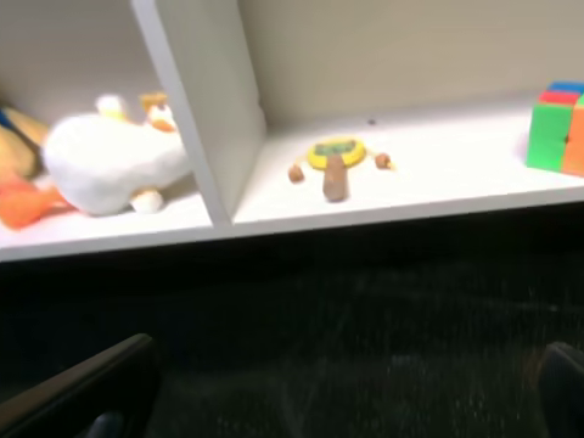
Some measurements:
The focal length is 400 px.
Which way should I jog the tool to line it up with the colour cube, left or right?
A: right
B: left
A: right
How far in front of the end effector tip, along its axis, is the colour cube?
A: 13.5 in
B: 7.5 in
B: 7.5 in
